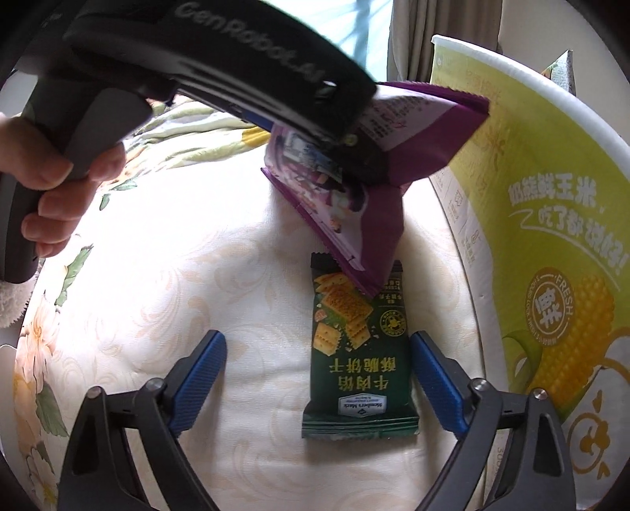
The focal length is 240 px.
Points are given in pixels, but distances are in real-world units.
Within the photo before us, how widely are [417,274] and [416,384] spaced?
0.209 feet

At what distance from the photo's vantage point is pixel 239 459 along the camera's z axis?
0.083 m

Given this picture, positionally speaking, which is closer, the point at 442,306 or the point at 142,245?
the point at 442,306

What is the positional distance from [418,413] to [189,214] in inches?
7.79

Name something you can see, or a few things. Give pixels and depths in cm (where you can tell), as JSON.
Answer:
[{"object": "box wall", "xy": [530, 196]}, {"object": "dark green cracker packet", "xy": [354, 353], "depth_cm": 10.4}]

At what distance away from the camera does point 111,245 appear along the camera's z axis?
0.150m

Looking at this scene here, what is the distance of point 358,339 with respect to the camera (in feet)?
0.353

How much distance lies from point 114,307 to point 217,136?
2.069 ft

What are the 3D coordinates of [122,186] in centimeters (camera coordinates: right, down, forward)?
(-22.9, -9.6, 20.1)

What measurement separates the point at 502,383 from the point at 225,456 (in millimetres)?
143

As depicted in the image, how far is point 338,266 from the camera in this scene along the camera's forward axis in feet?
0.426

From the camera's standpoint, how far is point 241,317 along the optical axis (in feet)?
0.402

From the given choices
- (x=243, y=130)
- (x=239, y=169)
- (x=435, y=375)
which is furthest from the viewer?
(x=243, y=130)

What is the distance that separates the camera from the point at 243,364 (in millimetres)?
110

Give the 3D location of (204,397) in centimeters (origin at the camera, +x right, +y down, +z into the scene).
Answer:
(-4.9, 5.6, 8.6)

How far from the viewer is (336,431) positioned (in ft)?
0.289

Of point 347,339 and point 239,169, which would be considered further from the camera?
point 239,169

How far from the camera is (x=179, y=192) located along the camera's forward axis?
0.178 m
